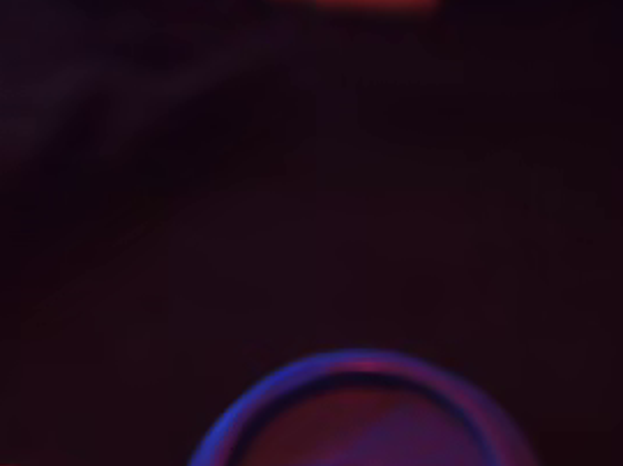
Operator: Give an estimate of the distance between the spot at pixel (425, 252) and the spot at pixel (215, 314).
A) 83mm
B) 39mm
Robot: A
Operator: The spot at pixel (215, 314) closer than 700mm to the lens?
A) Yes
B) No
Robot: A
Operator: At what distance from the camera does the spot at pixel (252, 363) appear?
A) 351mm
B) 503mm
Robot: A
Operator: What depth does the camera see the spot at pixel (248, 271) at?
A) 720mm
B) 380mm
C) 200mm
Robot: B
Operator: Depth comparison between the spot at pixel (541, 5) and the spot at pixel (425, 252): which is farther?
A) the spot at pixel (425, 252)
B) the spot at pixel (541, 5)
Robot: B
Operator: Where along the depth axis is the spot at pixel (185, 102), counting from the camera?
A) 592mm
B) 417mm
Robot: B
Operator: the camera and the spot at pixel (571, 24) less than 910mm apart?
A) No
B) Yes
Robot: B
